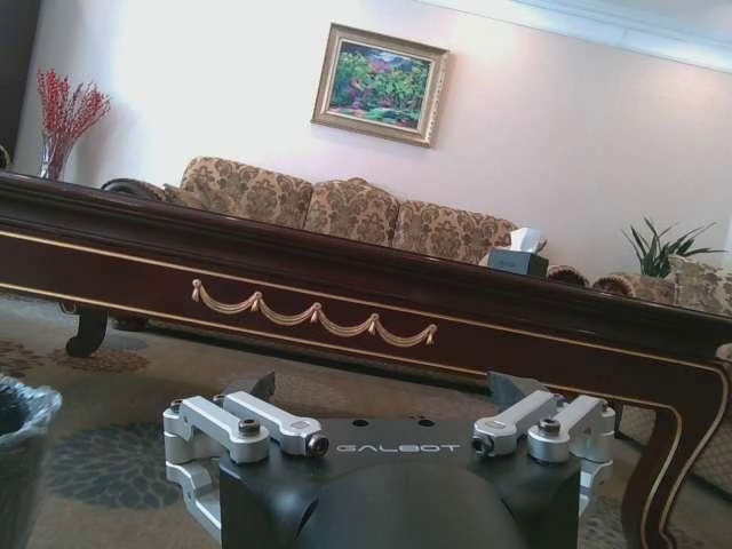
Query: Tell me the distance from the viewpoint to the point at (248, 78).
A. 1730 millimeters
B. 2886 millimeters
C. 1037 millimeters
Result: B
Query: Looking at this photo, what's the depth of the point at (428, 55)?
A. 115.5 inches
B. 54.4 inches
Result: A
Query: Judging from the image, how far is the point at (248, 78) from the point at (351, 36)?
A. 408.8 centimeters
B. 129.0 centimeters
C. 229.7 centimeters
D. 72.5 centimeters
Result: D
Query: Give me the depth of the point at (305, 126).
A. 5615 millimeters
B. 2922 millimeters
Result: B
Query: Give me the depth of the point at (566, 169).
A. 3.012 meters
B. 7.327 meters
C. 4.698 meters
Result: A
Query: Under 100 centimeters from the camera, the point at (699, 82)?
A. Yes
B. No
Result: B
